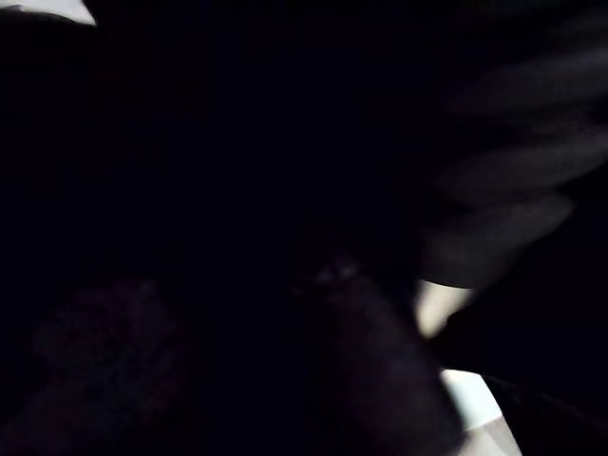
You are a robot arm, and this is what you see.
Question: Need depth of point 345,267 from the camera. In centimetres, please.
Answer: 5.9cm.

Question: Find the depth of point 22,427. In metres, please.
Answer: 0.051m.

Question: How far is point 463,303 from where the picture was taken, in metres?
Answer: 0.073m.

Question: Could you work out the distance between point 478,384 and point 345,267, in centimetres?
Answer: 17.9cm.

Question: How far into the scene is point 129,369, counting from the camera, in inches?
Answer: 2.6in.

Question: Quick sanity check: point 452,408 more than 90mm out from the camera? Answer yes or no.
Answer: No.

